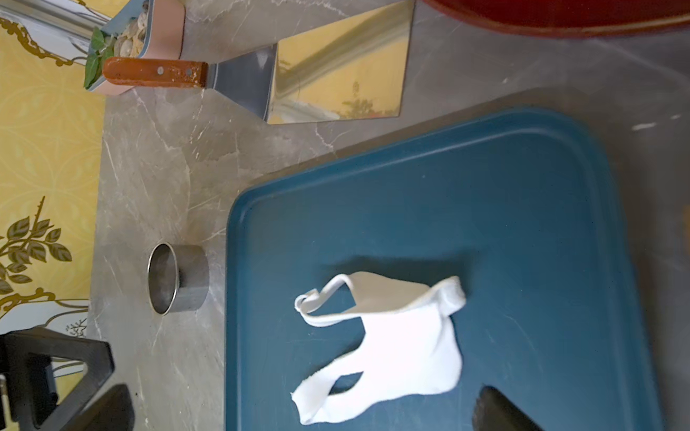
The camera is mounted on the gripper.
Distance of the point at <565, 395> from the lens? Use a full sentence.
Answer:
Looking through the camera, the point at <565, 395> is about 0.17 metres away.
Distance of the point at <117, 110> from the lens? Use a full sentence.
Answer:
Looking through the camera, the point at <117, 110> is about 0.58 metres away.
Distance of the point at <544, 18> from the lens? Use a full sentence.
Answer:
Looking through the camera, the point at <544, 18> is about 0.18 metres away.
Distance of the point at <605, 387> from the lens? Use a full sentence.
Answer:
Looking through the camera, the point at <605, 387> is about 0.16 metres away.
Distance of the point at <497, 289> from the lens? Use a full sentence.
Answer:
Looking through the camera, the point at <497, 289> is about 0.18 metres away.
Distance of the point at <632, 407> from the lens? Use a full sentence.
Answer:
Looking through the camera, the point at <632, 407> is about 0.15 metres away.
